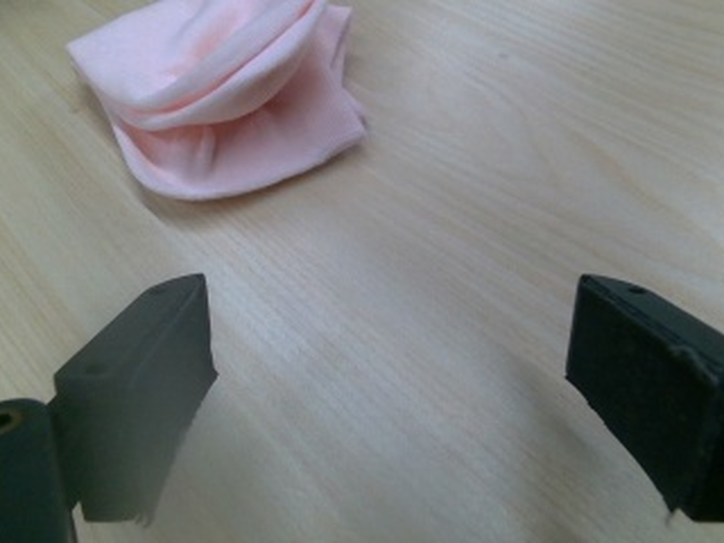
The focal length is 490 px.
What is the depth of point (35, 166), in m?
0.166
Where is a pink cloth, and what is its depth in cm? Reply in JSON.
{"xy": [209, 73], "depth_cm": 13.8}
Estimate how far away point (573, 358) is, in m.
0.094
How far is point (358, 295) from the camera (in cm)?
13.1
